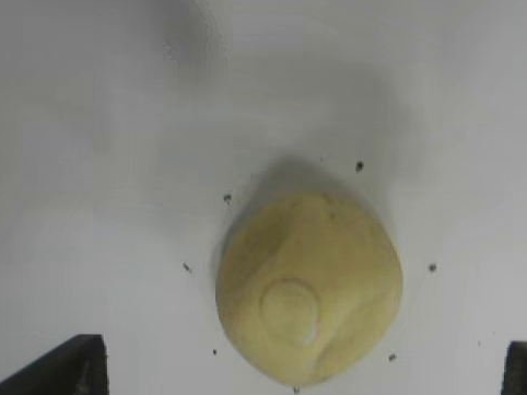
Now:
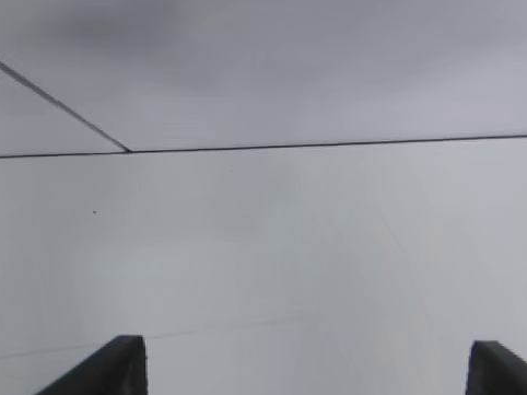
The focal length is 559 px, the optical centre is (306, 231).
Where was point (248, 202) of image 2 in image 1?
out of view
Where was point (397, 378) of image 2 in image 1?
out of view
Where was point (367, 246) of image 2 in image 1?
out of view
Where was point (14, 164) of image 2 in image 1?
out of view
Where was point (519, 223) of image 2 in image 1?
out of view
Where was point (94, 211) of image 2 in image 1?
out of view
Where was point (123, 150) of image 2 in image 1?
out of view
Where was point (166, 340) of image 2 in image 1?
out of view
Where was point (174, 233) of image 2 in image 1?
out of view
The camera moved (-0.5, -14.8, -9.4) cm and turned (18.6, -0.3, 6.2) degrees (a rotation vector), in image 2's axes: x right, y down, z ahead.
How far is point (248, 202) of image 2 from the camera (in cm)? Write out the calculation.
Same point in image 1: out of view, so can't triangulate
Estimated depth ~ 32.5 cm
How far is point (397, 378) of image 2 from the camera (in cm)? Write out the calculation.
Same point in image 1: out of view, so can't triangulate
Estimated depth ~ 30.4 cm
